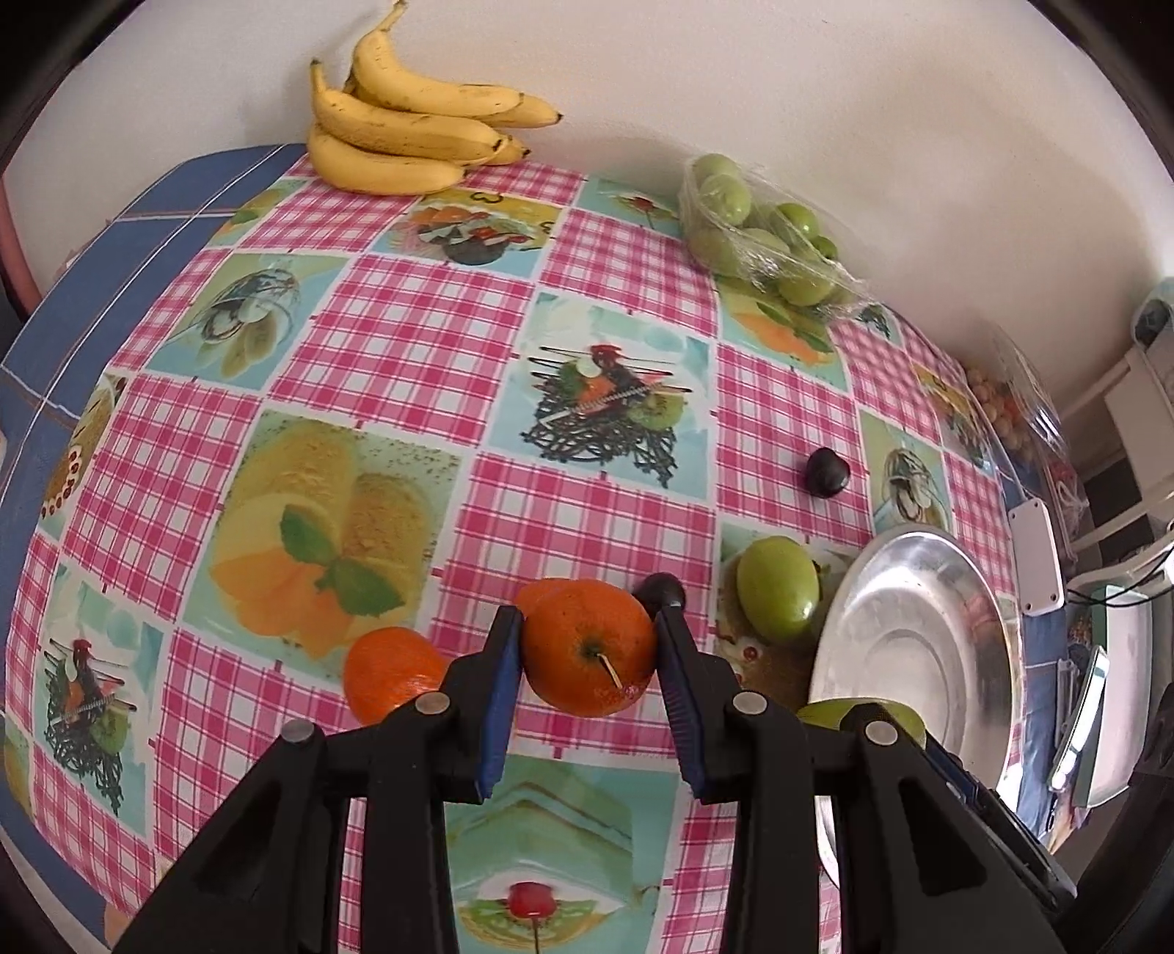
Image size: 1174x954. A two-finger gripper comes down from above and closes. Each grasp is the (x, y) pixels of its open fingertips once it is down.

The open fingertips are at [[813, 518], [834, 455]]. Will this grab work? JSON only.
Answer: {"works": true}

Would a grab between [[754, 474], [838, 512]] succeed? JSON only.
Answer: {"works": false, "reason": "slips"}

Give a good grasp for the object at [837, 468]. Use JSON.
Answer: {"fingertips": [[779, 459], [855, 503]]}

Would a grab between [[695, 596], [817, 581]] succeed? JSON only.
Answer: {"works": false, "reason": "blocked"}

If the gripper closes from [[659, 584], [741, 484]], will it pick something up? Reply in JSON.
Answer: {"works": false, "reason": "misses"}

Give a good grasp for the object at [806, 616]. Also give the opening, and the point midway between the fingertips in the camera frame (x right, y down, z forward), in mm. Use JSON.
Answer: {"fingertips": [[702, 629], [781, 525]], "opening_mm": 75, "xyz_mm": [78, 33, 206]}

